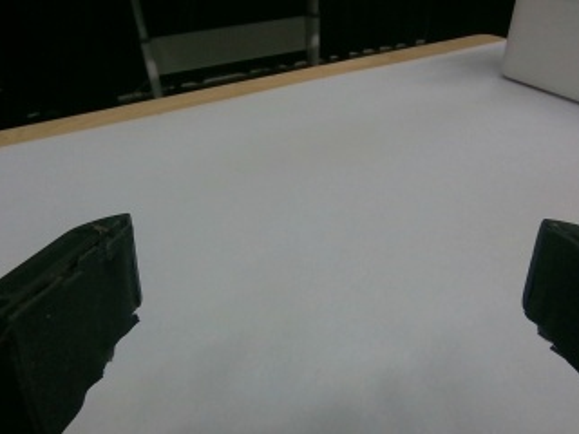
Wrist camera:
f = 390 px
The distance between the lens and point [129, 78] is 171 centimeters.
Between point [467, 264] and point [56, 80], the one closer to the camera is point [467, 264].
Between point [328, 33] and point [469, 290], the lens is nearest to point [469, 290].
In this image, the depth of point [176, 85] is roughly 206 centimeters.
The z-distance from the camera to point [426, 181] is 30 centimeters.
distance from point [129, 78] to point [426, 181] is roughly 172 centimeters
